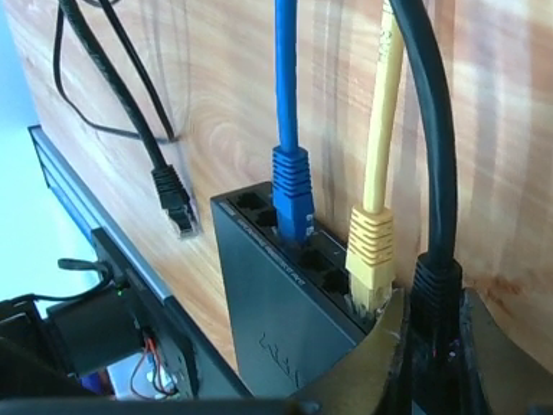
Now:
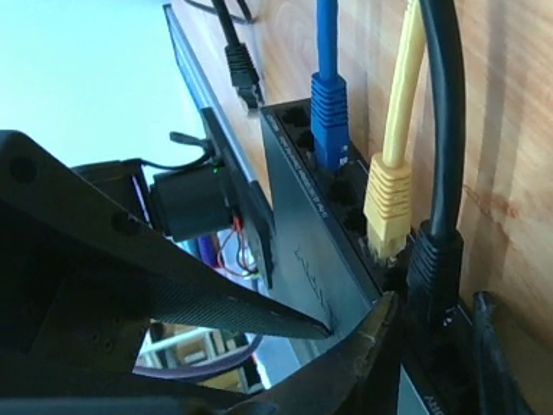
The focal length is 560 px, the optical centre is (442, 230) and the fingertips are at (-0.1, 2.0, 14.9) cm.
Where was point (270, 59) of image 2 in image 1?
[201, 178]
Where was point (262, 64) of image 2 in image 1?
[192, 182]
